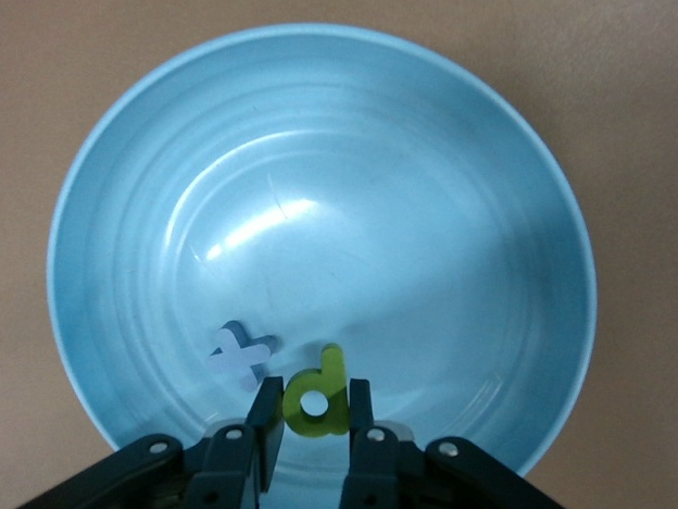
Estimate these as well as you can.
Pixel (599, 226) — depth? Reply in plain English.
Pixel (599, 226) has a depth from the camera of 6 inches.
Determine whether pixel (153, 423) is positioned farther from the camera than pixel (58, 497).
yes
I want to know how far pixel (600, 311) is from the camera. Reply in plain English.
The image puts pixel (600, 311) at a depth of 7 inches.
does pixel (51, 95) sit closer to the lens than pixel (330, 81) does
no
